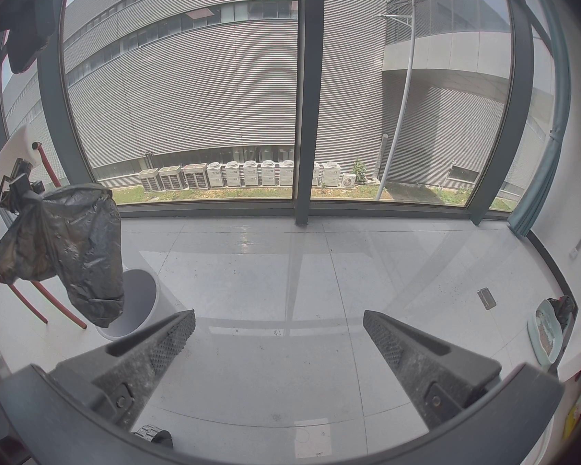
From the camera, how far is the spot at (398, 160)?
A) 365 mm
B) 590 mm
B)

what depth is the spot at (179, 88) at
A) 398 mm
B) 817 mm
A)

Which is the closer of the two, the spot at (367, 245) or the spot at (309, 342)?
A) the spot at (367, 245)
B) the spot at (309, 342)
B)

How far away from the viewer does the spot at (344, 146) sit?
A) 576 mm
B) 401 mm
A)

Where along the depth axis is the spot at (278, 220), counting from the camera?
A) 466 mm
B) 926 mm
A)

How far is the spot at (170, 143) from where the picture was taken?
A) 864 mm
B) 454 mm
B)

